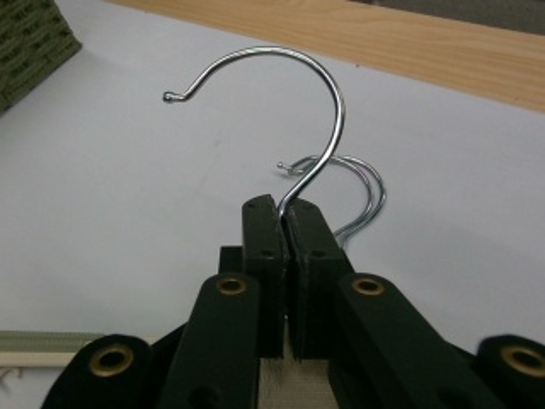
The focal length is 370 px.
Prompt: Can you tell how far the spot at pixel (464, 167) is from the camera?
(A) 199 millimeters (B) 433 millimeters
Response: A

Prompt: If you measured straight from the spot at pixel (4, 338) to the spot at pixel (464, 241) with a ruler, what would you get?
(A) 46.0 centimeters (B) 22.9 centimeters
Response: B

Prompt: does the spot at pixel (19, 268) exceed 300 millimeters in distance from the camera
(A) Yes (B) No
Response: B

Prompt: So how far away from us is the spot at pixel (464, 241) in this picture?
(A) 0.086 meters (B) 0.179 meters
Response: B

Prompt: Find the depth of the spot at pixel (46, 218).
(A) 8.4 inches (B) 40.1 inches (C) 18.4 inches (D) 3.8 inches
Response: A

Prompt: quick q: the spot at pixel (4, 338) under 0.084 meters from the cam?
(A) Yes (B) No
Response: B

